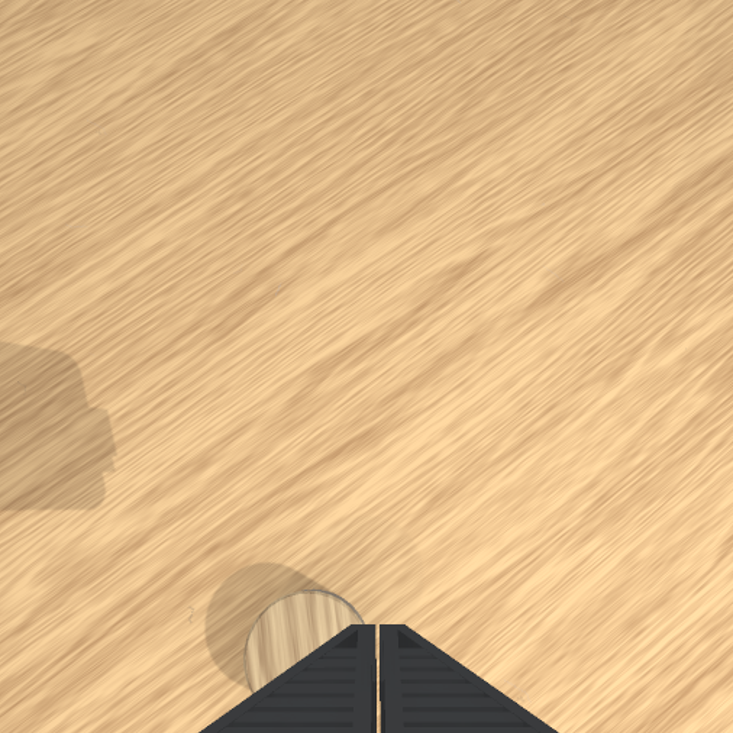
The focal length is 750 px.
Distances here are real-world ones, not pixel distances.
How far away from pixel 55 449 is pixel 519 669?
0.603 feet

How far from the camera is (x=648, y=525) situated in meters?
0.27

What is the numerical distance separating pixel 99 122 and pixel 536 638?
26.6cm

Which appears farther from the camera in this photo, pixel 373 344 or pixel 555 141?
pixel 555 141

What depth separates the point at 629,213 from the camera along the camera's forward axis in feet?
0.99

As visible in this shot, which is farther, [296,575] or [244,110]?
[244,110]

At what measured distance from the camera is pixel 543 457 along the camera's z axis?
277 mm

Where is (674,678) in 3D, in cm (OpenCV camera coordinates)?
(10.5, 10.6, 25.6)

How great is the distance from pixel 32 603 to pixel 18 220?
14.9 cm

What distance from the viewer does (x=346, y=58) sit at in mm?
322

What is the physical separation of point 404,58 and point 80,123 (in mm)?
140

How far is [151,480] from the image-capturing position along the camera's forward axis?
0.28m

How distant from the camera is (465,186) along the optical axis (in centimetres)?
30.6

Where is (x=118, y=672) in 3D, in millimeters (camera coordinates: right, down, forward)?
(-85, 105, 259)

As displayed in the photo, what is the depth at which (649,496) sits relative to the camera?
27.3 cm

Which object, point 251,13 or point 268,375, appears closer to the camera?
point 268,375

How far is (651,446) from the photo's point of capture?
0.28 meters

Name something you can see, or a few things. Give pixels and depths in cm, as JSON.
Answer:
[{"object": "cylinder", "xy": [293, 632], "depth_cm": 24.1}]
